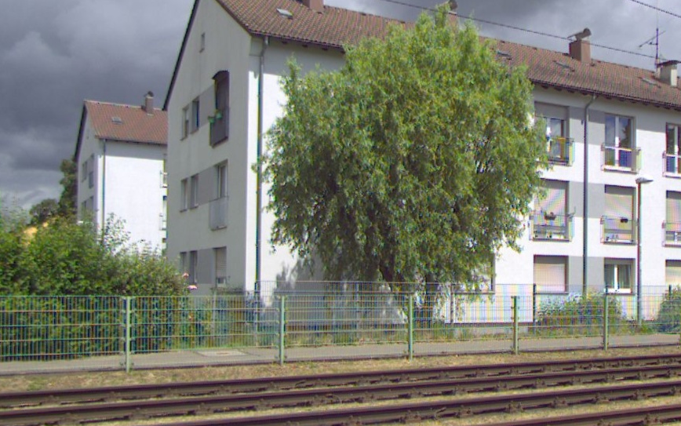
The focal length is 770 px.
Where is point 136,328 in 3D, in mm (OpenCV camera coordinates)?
(-3688, 2025, 14219)

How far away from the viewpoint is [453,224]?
2024 centimetres

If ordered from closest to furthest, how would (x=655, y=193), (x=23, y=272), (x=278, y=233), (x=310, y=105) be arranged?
(x=23, y=272) → (x=310, y=105) → (x=278, y=233) → (x=655, y=193)

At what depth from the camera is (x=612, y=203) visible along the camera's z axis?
30318 millimetres

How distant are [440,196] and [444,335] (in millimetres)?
3932

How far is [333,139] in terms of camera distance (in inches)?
727

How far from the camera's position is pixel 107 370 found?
37.9 ft

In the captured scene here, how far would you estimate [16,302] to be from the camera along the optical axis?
13085 mm

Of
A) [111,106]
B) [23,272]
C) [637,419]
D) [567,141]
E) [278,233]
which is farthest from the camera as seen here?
[111,106]

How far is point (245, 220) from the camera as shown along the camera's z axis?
23.6 meters

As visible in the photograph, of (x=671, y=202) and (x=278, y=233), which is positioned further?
(x=671, y=202)

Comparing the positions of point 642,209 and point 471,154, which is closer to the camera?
point 471,154

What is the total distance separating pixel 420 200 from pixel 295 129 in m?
3.54

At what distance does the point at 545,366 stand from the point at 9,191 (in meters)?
9.40

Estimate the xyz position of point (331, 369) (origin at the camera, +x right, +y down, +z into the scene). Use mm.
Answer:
(-131, 2326, 11818)

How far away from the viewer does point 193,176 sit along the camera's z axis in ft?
97.6

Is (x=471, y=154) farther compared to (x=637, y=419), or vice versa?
(x=471, y=154)

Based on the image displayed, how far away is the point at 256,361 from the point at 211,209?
1417 cm

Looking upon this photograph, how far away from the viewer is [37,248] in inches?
533

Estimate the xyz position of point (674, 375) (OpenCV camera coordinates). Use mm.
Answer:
(4904, 2286, 10946)

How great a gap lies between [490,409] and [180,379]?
4.34m

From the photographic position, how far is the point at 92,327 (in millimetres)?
13936

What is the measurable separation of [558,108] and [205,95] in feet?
43.2
